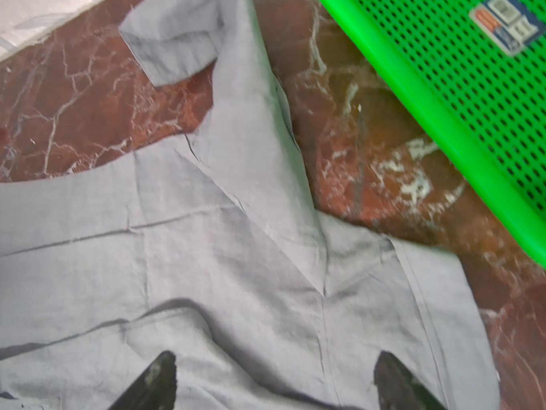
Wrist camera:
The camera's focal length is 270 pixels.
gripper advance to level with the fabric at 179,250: 0.20 metres
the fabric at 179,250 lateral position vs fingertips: left: 0.11 metres
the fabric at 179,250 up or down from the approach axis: down
